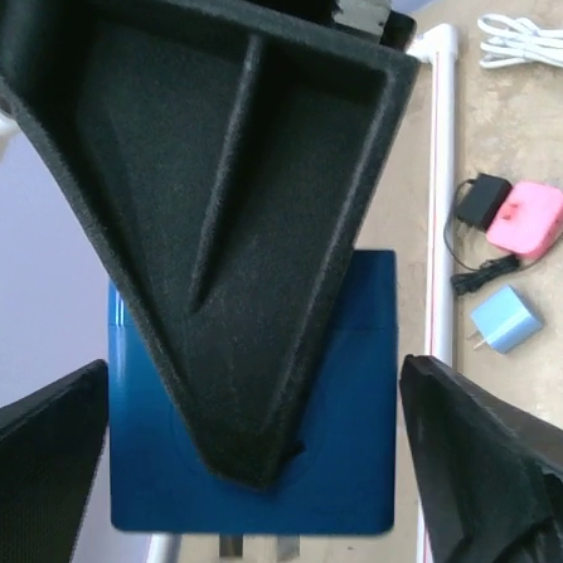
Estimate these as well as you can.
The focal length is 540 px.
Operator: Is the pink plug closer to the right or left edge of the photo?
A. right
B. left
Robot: A
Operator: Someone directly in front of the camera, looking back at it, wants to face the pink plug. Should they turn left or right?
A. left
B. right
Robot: A
